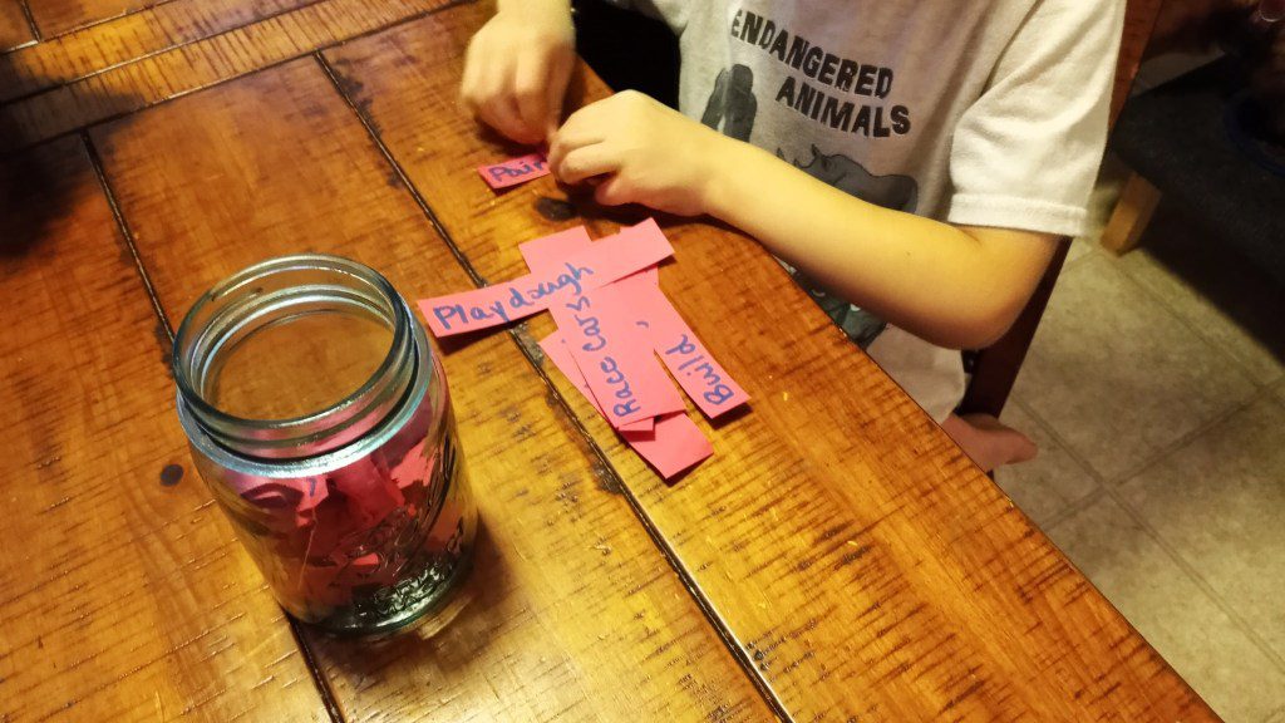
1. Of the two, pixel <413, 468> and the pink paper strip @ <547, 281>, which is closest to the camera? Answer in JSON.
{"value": "pixel <413, 468>"}
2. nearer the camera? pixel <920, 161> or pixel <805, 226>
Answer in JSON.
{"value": "pixel <805, 226>"}
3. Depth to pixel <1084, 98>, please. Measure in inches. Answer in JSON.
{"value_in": 21.0}
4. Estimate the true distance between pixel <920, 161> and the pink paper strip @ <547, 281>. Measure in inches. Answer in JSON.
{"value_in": 10.2}
